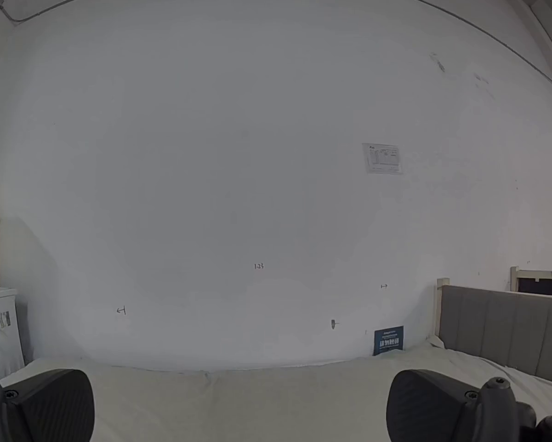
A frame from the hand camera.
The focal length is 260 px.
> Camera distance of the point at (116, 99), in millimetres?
~1139 millimetres.
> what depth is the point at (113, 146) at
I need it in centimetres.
~110.7 centimetres.
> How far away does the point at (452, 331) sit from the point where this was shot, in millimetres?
~1004 millimetres.
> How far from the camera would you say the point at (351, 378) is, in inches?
~34.9 inches.
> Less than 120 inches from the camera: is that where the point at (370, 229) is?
Yes.
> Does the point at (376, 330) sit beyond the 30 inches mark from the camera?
Yes.
